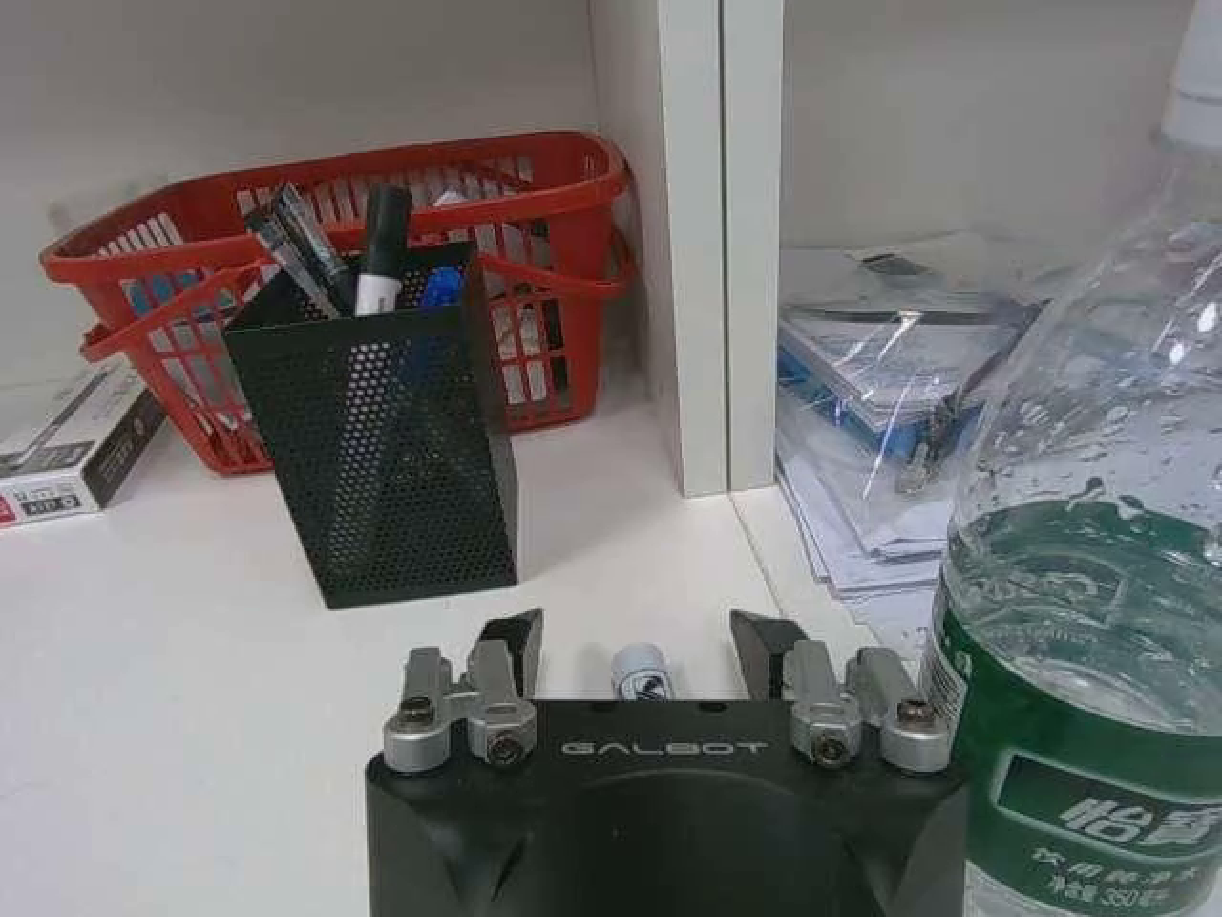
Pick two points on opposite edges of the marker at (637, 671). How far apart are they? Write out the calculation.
True size ≈ 1.6 cm
Endpoints: (611, 671), (667, 671)
Size in the image = 667 − 611 = 56 px
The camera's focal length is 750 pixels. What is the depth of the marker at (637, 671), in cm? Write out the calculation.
Depth = focal length × true size ÷ size in the image = 750 × 1.6 ÷ 56 = 21.4 cm
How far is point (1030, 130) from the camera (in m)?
0.48
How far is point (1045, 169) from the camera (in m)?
0.49
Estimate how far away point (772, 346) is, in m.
0.28
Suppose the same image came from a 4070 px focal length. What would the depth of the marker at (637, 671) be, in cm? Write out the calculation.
Depth = focal length × true size ÷ size in the image = 4070 × 1.6 ÷ 56 = 116.3 cm
